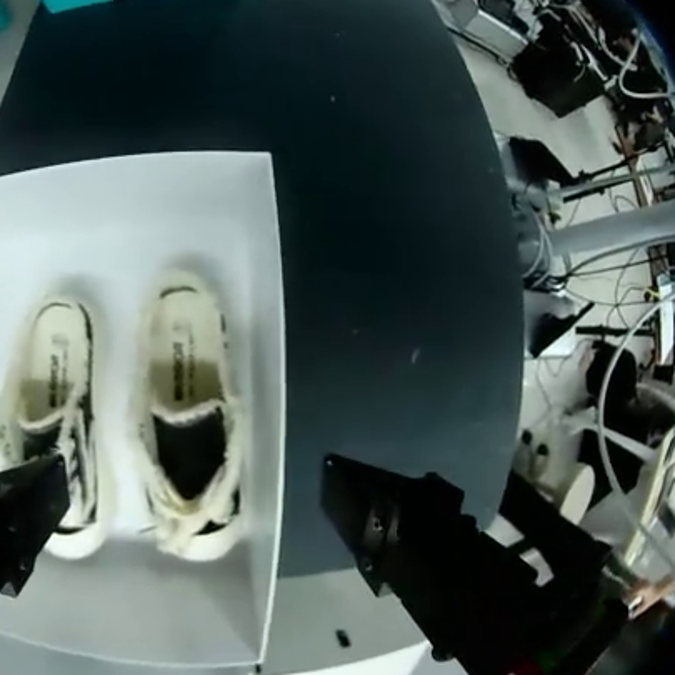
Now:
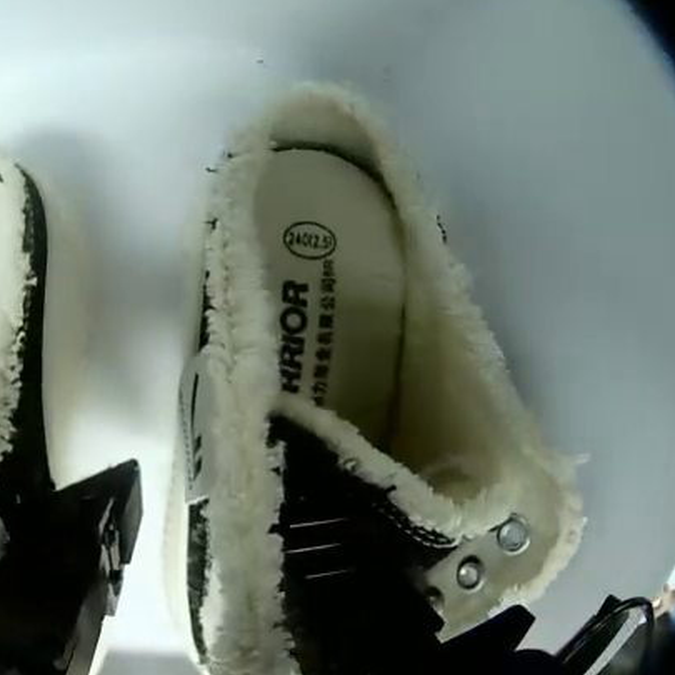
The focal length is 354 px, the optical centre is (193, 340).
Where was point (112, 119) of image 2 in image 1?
[108, 267]
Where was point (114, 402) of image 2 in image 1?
[113, 384]
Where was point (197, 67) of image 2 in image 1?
[142, 236]
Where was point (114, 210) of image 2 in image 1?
[111, 308]
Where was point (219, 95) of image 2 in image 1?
[152, 251]
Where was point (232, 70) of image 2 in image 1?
[158, 236]
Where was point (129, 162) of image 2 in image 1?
[116, 287]
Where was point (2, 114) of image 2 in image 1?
[59, 260]
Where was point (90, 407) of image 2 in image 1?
[104, 386]
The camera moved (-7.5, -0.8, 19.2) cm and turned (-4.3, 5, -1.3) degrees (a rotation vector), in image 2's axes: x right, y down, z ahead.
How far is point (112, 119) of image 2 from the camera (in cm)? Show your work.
In image 1: (108, 267)
Lens distortion: too large to triangulate
Depth ≈ 11.7 cm
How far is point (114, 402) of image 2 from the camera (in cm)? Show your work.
In image 1: (113, 384)
Lens distortion: small
Corrected for the turn = (113, 384) rotated by (4.3, -5, 1.3) degrees = (80, 356)
Parallax in y = 356 − 402 = -46 px
Pixels from centre = 356 − 340 = 16 px
Depth = (focal length × move down − pixels from centre × move ahead) ÷ parallax = (354 × (-0.8) − 16 × 19.2) ÷ (-46) = (-283.2 − 307.2) ÷ (-46) = -590.4 ÷ (-46) = 12.8 cm
